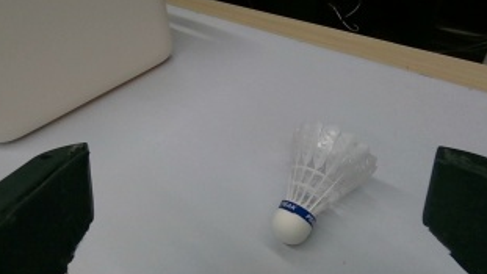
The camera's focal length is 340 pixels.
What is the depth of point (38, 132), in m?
0.355
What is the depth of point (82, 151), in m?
0.085
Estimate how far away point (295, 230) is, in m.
0.214
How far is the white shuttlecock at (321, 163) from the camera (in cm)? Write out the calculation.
Real size ~ 6.6 cm
Opposite edges: (278, 206), (351, 135)
Apparent size = sqrt((351 - 278)**2 + (206 - 135)**2) = 102 px
Depth = focal length * real size / apparent size = 340 * 6.6 / 102 = 22.0 cm
